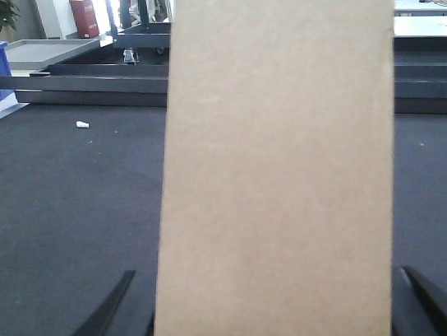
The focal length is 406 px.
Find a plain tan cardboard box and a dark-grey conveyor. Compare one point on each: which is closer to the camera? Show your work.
Plain tan cardboard box: pixel (274, 205), depth ≈ 8.2 cm
Dark-grey conveyor: pixel (74, 198), depth ≈ 73.7 cm
Depths: 8.2 < 73.7
Answer: plain tan cardboard box
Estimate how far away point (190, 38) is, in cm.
8.5
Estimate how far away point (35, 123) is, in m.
1.075
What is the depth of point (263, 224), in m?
0.082
